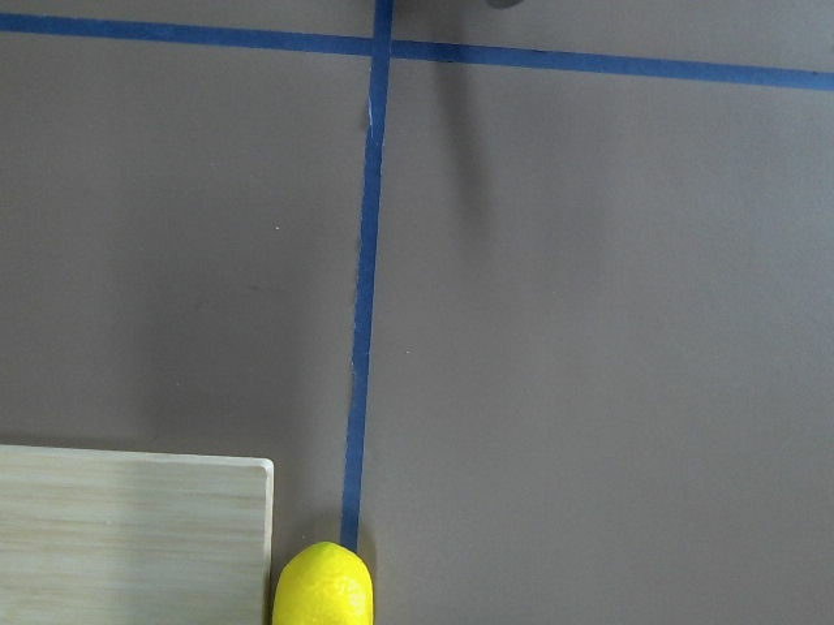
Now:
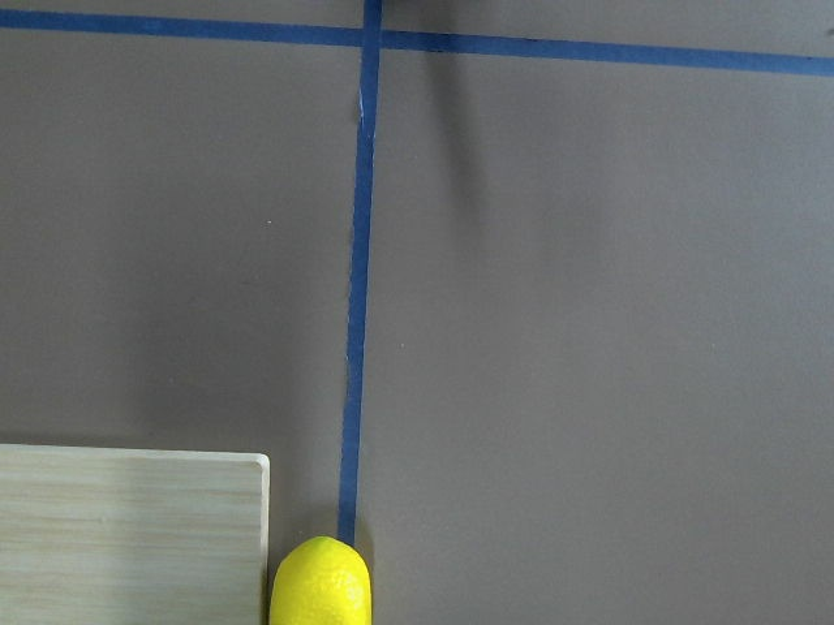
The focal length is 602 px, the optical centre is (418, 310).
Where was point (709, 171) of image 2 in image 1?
[714, 183]
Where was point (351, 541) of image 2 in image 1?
[353, 546]
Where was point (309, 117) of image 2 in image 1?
[318, 125]
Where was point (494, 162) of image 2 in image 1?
[501, 171]
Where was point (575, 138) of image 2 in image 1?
[582, 149]
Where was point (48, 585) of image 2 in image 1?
[52, 587]
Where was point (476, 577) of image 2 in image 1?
[478, 584]
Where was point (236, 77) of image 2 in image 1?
[246, 84]
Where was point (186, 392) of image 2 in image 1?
[192, 396]
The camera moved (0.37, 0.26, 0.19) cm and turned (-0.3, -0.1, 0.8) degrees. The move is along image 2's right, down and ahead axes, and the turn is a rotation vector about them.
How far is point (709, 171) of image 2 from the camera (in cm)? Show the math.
Same point in image 1: (714, 183)
Lens distortion: small
With the camera's turn undone = (714, 183) rotated by (0.3, 0.1, -0.8) degrees = (714, 175)
Parallax in x = 714 − 709 = 5 px, too small to triangulate
Depth by eye ≈ 34.6 cm
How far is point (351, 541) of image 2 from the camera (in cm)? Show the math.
Same point in image 1: (353, 546)
Lens distortion: small
With the camera's turn undone = (353, 546) rotated by (0.3, 0.1, -0.8) degrees = (357, 543)
Parallax in x = 357 − 351 = 6 px, too small to triangulate
Depth by eye ≈ 34.7 cm
